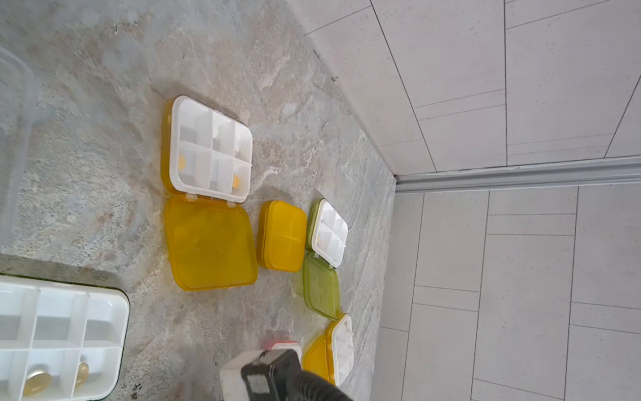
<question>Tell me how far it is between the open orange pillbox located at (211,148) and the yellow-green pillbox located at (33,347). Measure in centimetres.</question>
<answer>It comes to 17.6 cm.</answer>
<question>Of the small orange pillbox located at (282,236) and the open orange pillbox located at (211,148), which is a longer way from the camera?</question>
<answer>The small orange pillbox is further away.</answer>
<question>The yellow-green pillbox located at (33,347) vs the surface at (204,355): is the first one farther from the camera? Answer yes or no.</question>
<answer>no</answer>
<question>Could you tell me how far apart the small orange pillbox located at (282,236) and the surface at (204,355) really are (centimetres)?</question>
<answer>Approximately 14.0 cm.</answer>
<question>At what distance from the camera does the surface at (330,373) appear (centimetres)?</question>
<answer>The camera is 49.0 cm from the surface at (330,373).</answer>
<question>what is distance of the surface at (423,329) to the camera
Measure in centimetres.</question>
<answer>About 74.5 cm from the camera.</answer>
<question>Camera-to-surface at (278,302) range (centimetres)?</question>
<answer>37.8 cm or so.</answer>
